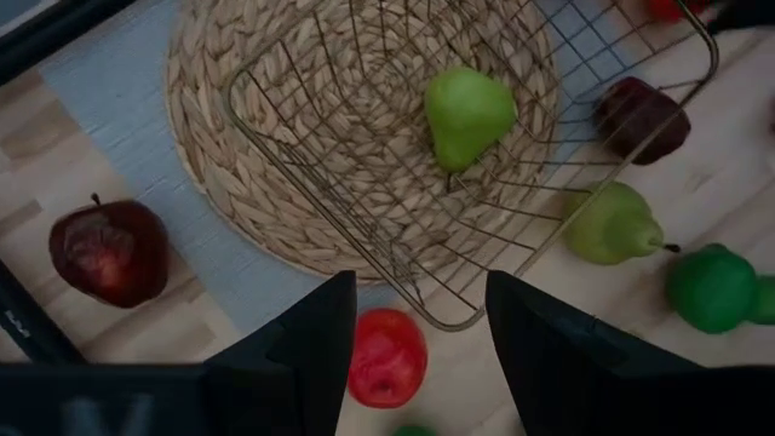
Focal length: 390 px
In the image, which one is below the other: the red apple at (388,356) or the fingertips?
the red apple at (388,356)

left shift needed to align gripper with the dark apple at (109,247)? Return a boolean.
true

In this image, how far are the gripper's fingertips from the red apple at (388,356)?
0.228 m

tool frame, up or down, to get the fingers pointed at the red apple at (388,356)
down

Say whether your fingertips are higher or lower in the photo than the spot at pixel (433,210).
lower

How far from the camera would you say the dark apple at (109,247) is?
0.289 m

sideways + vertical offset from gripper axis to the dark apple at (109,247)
left: 0.220 m, down: 0.062 m

